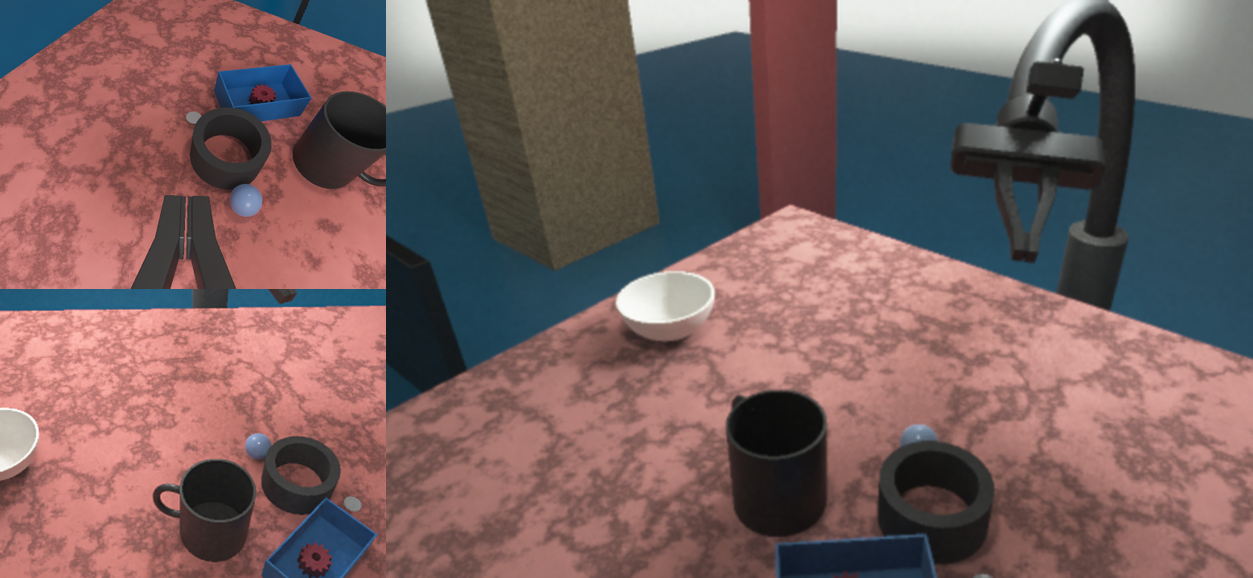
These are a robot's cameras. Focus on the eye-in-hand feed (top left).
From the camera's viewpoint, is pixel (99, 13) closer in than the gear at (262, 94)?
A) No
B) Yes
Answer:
A
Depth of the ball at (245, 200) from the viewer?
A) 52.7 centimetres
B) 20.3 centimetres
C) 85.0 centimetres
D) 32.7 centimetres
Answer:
D
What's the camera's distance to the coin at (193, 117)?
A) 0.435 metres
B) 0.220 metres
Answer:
A
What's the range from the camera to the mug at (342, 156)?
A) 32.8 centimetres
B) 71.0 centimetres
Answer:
A
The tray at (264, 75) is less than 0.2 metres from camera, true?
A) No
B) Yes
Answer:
A
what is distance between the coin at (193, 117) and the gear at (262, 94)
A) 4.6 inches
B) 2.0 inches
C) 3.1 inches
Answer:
A
